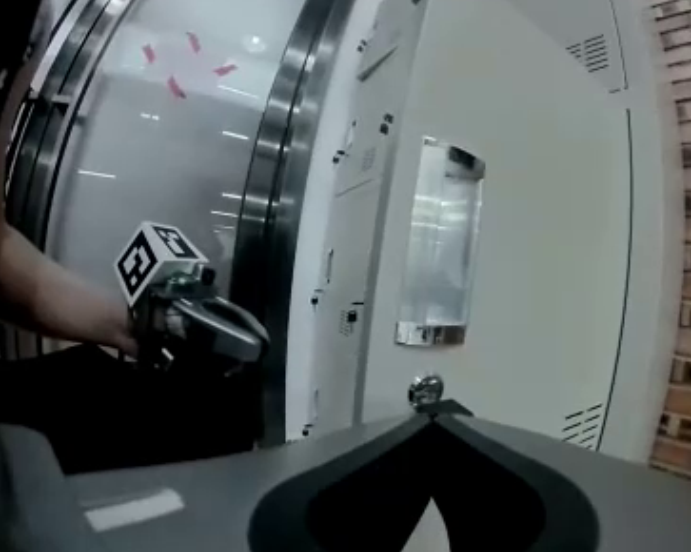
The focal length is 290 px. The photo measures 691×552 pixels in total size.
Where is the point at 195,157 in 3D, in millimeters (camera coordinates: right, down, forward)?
(-568, -426, 1037)

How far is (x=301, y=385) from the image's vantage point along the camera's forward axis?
3.267 feet

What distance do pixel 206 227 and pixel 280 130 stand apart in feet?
1.450

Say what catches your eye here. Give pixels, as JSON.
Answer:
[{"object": "recessed handle", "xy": [440, 238]}, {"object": "key lock", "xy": [427, 389]}]

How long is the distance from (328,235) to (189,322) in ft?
2.294

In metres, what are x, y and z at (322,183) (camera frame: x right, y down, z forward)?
(-0.086, -0.315, 0.999)

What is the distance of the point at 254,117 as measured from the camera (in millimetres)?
1060

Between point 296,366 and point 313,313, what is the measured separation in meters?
0.192

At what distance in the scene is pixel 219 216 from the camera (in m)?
1.067

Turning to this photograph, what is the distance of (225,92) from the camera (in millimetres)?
1031

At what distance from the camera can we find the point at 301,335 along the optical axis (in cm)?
99.3

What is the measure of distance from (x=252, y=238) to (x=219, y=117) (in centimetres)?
47.9

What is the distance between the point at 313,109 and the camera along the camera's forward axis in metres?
0.980

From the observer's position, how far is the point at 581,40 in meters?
0.253

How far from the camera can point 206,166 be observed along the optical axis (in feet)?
3.435
